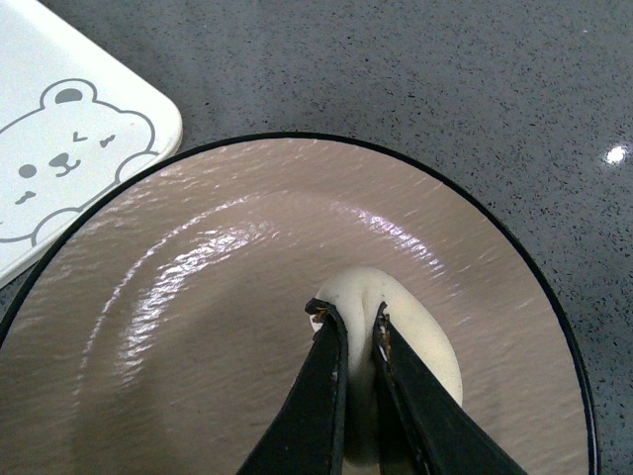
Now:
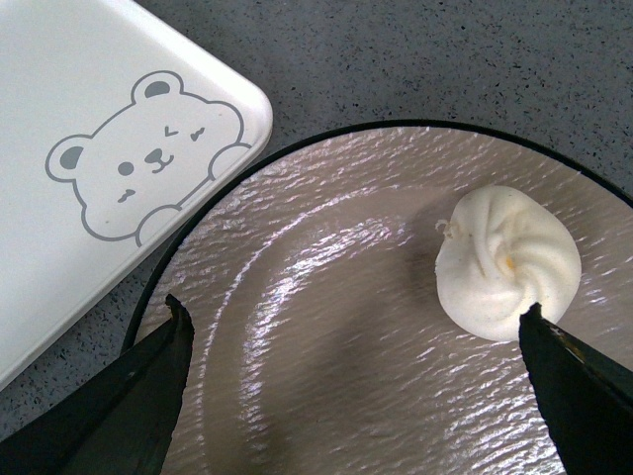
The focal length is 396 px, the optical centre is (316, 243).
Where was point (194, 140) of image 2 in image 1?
[103, 146]
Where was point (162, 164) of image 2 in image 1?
[67, 168]
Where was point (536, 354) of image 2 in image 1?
on the gripper
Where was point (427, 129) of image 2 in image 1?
[315, 141]
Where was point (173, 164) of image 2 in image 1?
[79, 169]
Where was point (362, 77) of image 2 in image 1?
[273, 97]
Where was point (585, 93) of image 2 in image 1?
[466, 122]
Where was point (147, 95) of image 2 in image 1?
[58, 101]
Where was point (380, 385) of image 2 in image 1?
[263, 376]
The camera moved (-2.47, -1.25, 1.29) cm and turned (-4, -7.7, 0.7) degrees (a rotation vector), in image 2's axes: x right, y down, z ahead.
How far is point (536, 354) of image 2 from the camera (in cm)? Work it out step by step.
Same point in image 1: it moves with the camera, so can't triangulate
Depth ≈ 9.2 cm
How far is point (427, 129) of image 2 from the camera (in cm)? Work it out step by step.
Same point in image 1: (315, 141)
Lens distortion: small
Corrected for the turn = (315, 141) rotated by (4, 7.7, -0.7) degrees = (368, 110)
Parallax in x = 368 - 427 = -59 px
Pixels from centre = 368 - 316 = 52 px
Depth = (focal length × move right - pixels from centre × move ahead) / parallax = (396 × (-2.47) - 52 × 1.29) / (-59) = (-978.12 - 67.08) / (-59) = -1045.2 / (-59) = 17.7 cm
